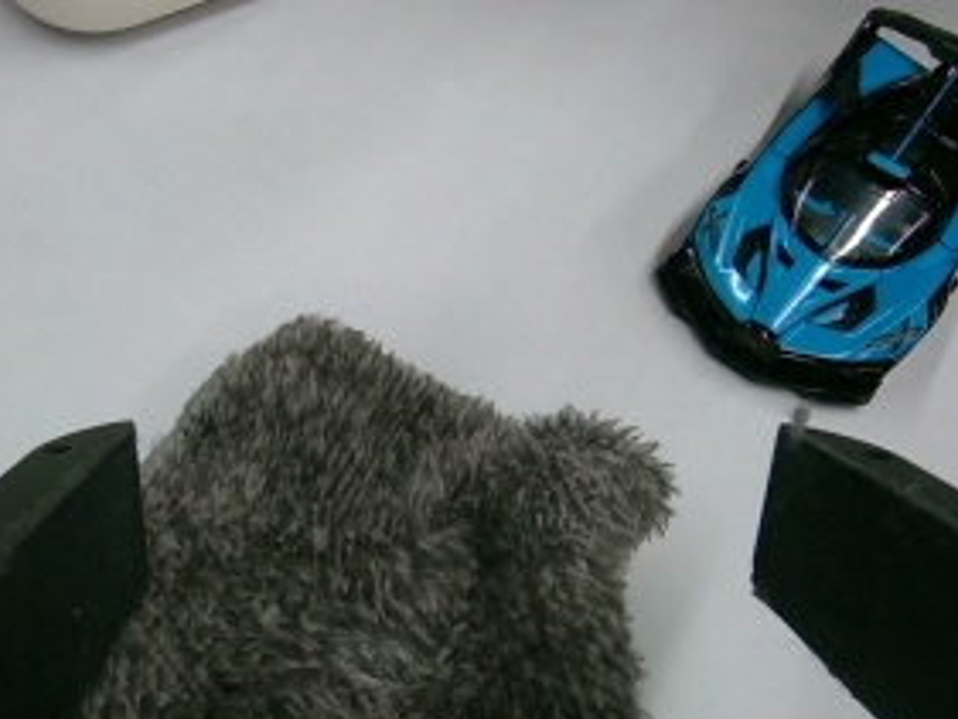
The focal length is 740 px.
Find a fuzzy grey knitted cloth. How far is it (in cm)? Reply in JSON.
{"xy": [373, 666], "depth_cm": 13.2}
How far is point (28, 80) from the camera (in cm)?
24.8
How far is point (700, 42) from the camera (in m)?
0.290
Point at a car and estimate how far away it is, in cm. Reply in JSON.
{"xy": [809, 274], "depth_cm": 20.0}
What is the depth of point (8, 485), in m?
0.076
